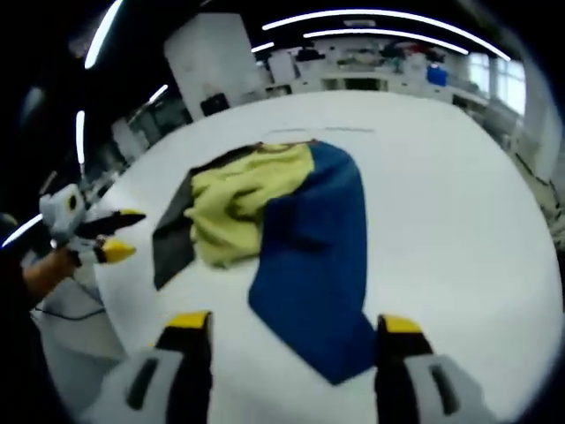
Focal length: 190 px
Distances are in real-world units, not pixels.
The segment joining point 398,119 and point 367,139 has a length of 189 mm.
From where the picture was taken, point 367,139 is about 324 mm away.
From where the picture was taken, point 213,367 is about 126 mm away.
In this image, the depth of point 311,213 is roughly 180 mm.
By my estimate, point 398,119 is 379 mm from the camera.
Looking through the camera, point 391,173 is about 240 mm away.
